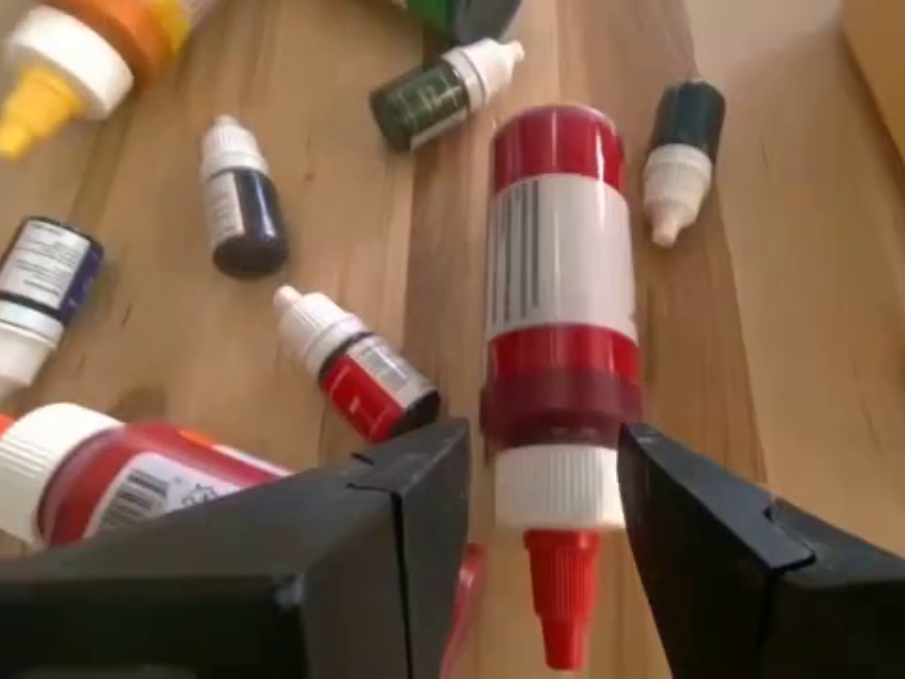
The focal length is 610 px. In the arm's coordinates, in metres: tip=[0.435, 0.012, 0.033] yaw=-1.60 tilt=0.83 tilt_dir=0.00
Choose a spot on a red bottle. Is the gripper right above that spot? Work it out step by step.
Red bottle: at (559, 283)
Spot straight below the gripper: (549, 458)
Gap right in the picture: about 0.003 m
Gap up in the picture: about 0.035 m
Picture right, in the arm's axes = (cos(yaw), sin(yaw)) = (cos(-1.60), sin(-1.60)) = (-0.029, -1.000)
Picture up, in the arm's axes = (-sin(yaw), cos(yaw)) = (1.000, -0.029)
Move = gap right * picture right + gap up * picture up = 0.003 * (-0.029, -1.000) + 0.035 * (1.000, -0.029) = (0.035, -0.004) m
Goal = tip + move = (0.435, 0.012) + (0.035, -0.004) = (0.470, 0.008) m
Distance to move = sqrt(0.035^2 + (-0.004)^2) = 0.035 m
Lined up (within 0.02 m)? 0.035 >= 0.02, so no
